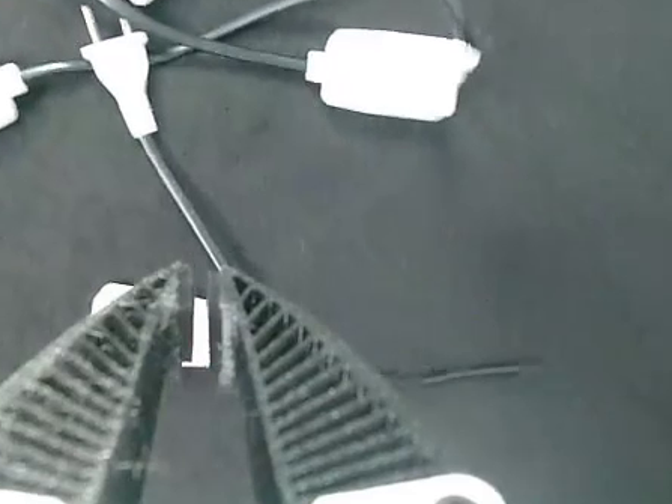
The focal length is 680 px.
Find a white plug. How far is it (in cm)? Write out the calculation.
Position in the image: (121, 71)
Opposite edges: (94, 74), (150, 68)
Apparent size = √((150 - 94)² + (74 - 68)²) = 56 px
Physical size ≈ 2.2 cm
Depth = focal length · physical size / apparent size = 680 · 2.2 / 56 = 26.7 cm
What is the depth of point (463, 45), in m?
0.26
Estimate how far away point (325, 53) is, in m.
0.27
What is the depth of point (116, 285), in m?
0.28
